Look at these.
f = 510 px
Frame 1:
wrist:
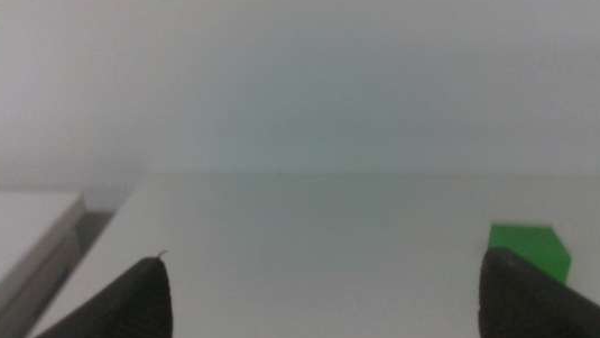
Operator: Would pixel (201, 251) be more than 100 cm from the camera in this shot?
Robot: nope
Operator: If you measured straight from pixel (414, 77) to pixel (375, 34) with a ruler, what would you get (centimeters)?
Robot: 7.2
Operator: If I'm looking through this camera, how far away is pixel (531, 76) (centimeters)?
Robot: 60.8
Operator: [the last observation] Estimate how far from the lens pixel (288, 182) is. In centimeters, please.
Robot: 61.9
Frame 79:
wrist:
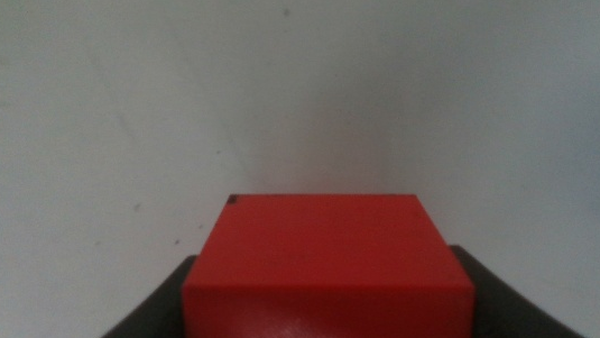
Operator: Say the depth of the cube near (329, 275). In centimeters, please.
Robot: 9.5
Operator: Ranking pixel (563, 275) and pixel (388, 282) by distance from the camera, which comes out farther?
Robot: pixel (563, 275)
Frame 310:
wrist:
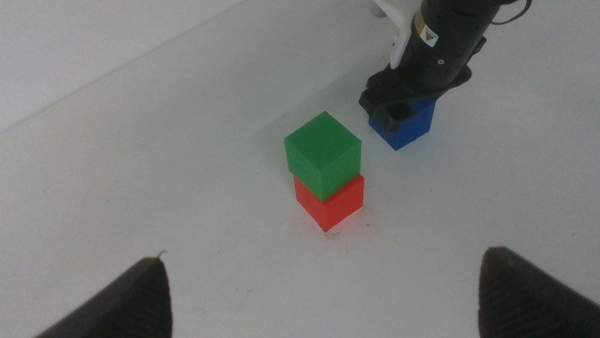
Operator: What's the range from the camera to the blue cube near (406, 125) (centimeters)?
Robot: 52.3
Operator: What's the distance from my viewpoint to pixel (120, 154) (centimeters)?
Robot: 59.3
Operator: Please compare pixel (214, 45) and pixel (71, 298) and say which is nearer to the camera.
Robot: pixel (71, 298)
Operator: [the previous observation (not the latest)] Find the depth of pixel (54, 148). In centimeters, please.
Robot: 15.7
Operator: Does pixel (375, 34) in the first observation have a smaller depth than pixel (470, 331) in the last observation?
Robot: nope
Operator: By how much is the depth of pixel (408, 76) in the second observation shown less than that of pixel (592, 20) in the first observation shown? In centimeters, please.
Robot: 42.5
